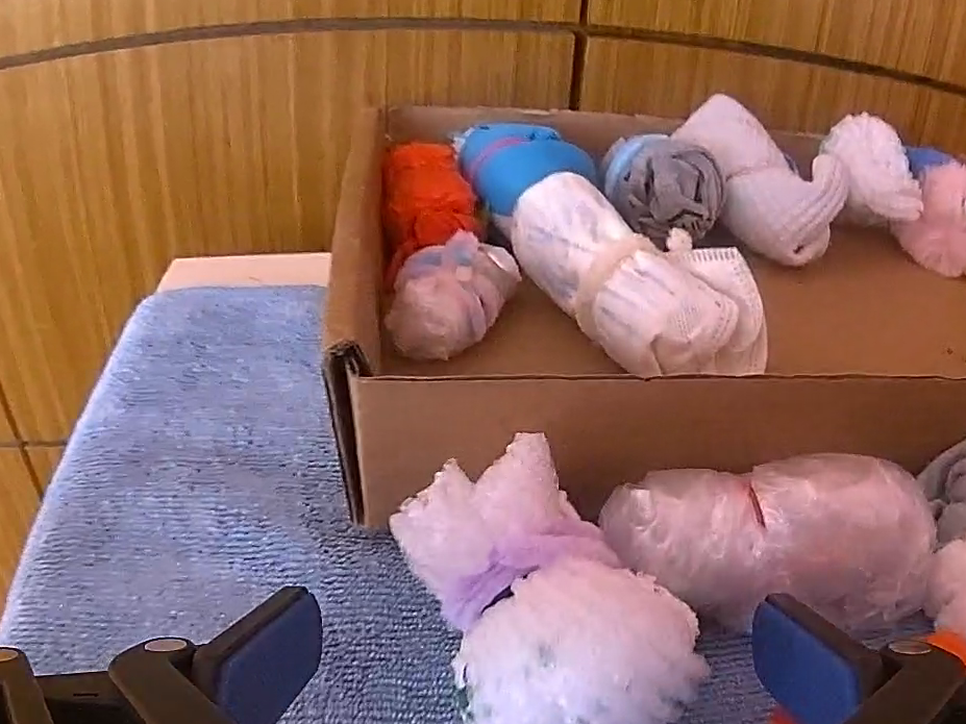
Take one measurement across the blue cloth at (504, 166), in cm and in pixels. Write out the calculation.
Actual span ≈ 4.6 cm
Endpoints: (466, 178), (577, 146)
Span in the image = √((577 - 466)² + (178 - 146)²) = 116 px
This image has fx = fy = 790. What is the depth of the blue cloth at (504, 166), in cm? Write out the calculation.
Depth = focal length × actual span / span in the image = 790 × 4.6 / 116 = 31.3 cm
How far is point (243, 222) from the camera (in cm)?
36.3
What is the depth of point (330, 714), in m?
0.15
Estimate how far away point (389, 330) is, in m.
0.24
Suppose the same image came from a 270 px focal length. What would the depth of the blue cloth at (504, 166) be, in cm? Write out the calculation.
Depth = focal length × actual span / span in the image = 270 × 4.6 / 116 = 10.7 cm
